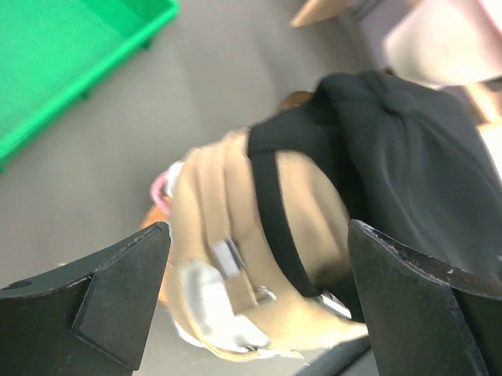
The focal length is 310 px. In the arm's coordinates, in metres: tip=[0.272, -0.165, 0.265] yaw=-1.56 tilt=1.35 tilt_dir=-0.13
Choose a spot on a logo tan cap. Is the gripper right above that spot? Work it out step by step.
Logo tan cap: at (230, 293)
Spot straight below the gripper: (222, 245)
Offset right in the image ≈ 0.014 m
Offset up in the image ≈ -0.025 m
Image right, in the arm's axes = (cos(yaw), sin(yaw)) = (cos(-1.56), sin(-1.56)) = (0.011, -1.000)
Image up, in the arm's axes = (-sin(yaw), cos(yaw)) = (1.000, 0.011)
Move = offset right × image right + offset up × image up = 0.014 × (0.011, -1.000) + (-0.025) × (1.000, 0.011) = (-0.025, -0.014) m
Goal = tip + move = (0.272, -0.165) + (-0.025, -0.014) = (0.247, -0.179) m
Distance to move = √((-0.025)² + (-0.014)²) = 0.029 m
Lined up (within 0.02 m)? 0.029 ≥ 0.02, so no
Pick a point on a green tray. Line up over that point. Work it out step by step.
Green tray: at (60, 45)
Spot straight below the gripper: (222, 245)
Offset right in the image ≈ -0.150 m
Offset up in the image ≈ 0.277 m
Image right, in the arm's axes = (cos(yaw), sin(yaw)) = (cos(-1.56), sin(-1.56)) = (0.011, -1.000)
Image up, in the arm's axes = (-sin(yaw), cos(yaw)) = (1.000, 0.011)
Move = offset right × image right + offset up × image up = -0.150 × (0.011, -1.000) + 0.277 × (1.000, 0.011) = (0.275, 0.153) m
Goal = tip + move = (0.272, -0.165) + (0.275, 0.153) = (0.547, -0.012) m
Distance to move = √(0.275² + 0.153²) = 0.315 m
Lined up already (within 0.02 m)? 0.315 ≥ 0.02, so no
